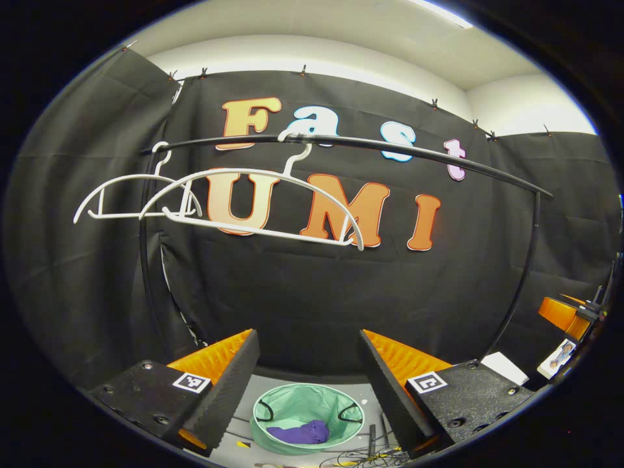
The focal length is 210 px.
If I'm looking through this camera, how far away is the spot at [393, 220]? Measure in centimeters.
90.9
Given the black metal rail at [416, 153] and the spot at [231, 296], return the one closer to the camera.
black metal rail at [416, 153]
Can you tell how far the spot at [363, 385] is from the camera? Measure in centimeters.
107.6
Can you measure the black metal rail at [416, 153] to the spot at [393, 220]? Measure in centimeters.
67.9
